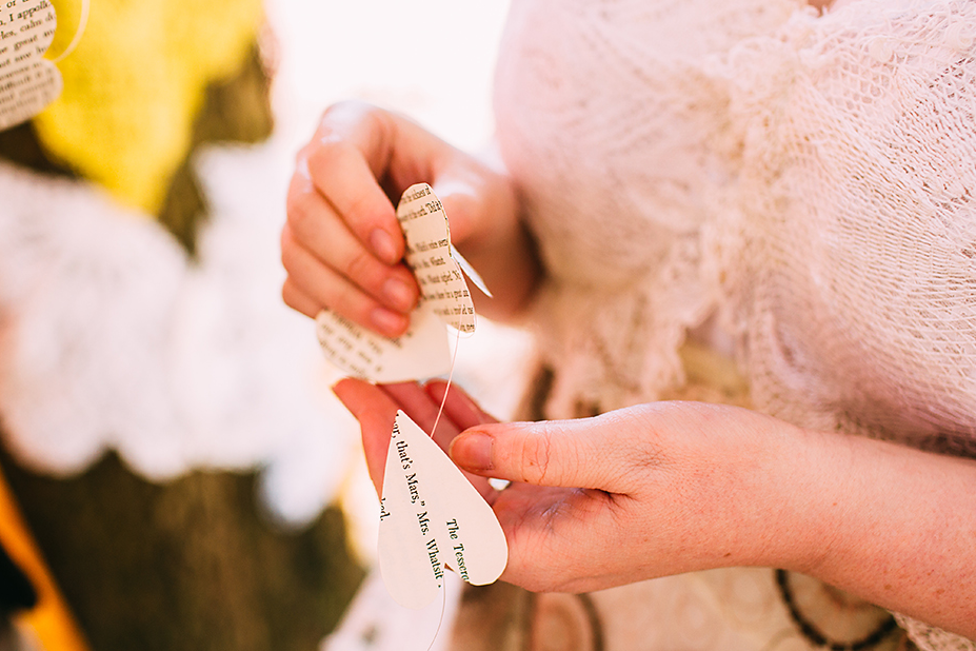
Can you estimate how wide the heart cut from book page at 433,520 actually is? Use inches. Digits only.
1.6
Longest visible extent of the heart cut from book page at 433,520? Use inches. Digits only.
2.5
